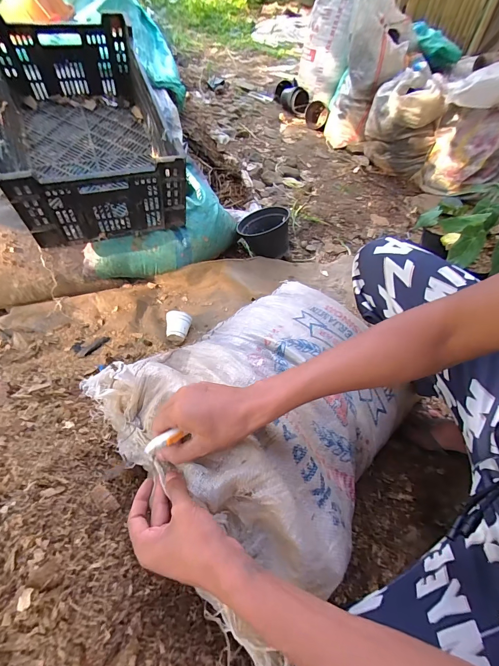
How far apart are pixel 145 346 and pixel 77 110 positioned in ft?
2.698

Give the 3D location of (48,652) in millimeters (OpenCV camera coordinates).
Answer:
(-206, 327, 325)

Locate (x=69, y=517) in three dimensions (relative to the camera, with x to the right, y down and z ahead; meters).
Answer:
(-0.222, 0.227, 0.391)

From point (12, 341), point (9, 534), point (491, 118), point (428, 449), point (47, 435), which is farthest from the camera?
point (491, 118)

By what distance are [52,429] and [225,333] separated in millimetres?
360

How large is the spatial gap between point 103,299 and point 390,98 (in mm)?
1339

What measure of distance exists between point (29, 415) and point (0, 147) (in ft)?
1.879

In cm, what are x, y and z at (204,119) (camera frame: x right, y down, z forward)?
(-24.4, -116.3, 172.4)

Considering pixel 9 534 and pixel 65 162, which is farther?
pixel 65 162

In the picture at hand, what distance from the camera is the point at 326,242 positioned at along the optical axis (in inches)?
47.45

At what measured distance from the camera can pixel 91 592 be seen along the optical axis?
341 mm

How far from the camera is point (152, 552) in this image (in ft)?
1.048

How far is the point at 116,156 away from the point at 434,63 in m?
1.629

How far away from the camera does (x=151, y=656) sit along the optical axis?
0.354 m

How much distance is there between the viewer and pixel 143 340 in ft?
2.915

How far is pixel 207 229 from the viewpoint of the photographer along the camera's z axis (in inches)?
37.54

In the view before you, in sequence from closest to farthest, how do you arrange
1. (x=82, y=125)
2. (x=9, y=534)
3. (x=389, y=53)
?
(x=9, y=534) → (x=82, y=125) → (x=389, y=53)

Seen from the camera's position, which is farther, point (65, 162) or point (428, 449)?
point (65, 162)

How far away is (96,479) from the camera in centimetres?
45.1

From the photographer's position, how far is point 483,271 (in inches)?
39.71

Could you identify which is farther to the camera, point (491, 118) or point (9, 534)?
point (491, 118)

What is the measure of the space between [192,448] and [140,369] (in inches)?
7.11

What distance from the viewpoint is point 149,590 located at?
1.240 feet
